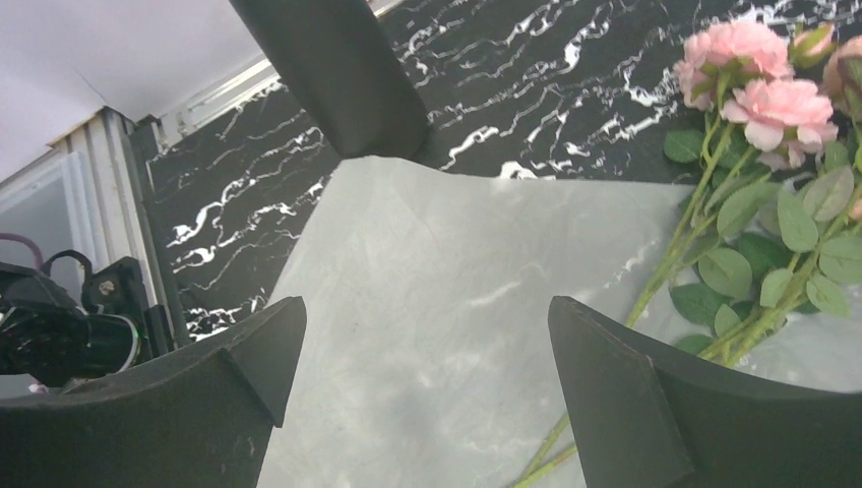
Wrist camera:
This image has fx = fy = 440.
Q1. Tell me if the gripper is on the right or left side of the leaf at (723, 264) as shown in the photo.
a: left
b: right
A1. a

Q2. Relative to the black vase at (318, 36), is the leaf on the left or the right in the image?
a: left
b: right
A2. b

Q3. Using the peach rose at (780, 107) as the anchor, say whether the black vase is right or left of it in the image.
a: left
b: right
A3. a

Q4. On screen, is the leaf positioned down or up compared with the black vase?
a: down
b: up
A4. a

